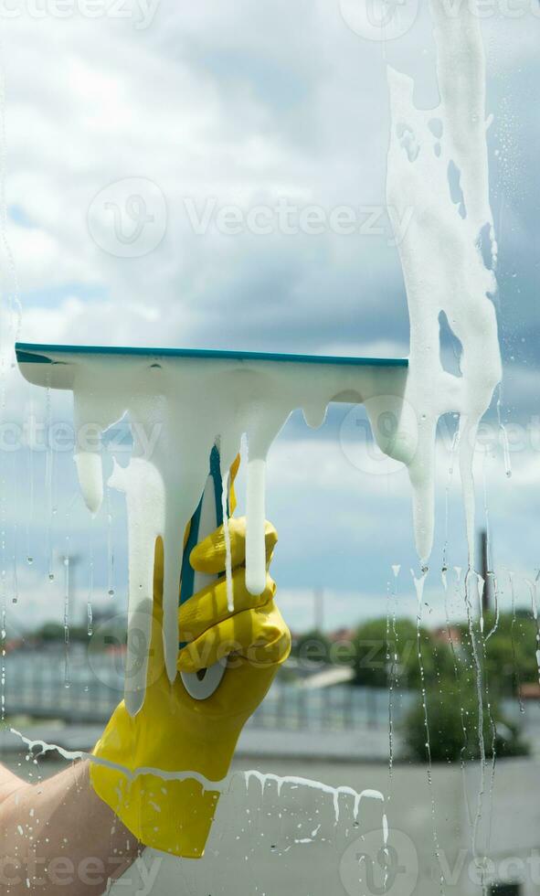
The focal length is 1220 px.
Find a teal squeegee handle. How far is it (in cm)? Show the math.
Pixel: (200, 580)
Opposite edges: (198, 698), (215, 446)
Span in the image = √((215 - 198)² + (698 - 446)²) = 253 px
Physical span ≈ 15.8 cm
Depth = focal length × physical span / span in the image = 1220 × 15.8 / 253 = 76.2 cm
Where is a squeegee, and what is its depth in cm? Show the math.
Pixel: (194, 453)
Opposite edges: (128, 708), (248, 354)
Span in the image = √((248 - 128)² + (708 - 354)²) = 374 px
Physical span ≈ 23.1 cm
Depth = focal length × physical span / span in the image = 1220 × 23.1 / 374 = 75.4 cm
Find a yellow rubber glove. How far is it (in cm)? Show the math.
Pixel: (186, 716)
Opposite edges: (142, 842), (269, 524)
Span in the image = √((269 - 142)² + (842 - 524)²) = 342 px
Physical span ≈ 21.1 cm
Depth = focal length × physical span / span in the image = 1220 × 21.1 / 342 = 75.3 cm
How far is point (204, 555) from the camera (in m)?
0.738
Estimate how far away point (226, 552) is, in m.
0.737
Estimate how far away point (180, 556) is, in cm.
75.5
